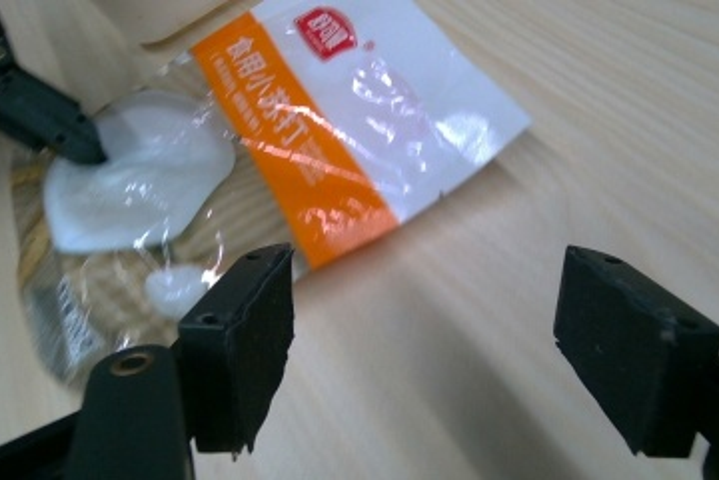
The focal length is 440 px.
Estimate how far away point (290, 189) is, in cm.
17.5
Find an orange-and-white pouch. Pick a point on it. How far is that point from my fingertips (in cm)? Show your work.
Where the fingertips would meet: at (417, 265), depth ≈ 11.2 cm
Orange-and-white pouch: at (326, 117), depth ≈ 18.2 cm
Forward = object depth - fingertip depth = 18.2 - 11.2 = 7.0 cm
Right of the fingertips ≈ -3.2 cm
Down from the fingertips ≈ -5.8 cm
Total distance = √(forward² + right² + down²) = √(7.0² + (-3.2)² + (-5.8)²) = 9.6 cm
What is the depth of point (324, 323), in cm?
16.2
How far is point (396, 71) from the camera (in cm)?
18.2
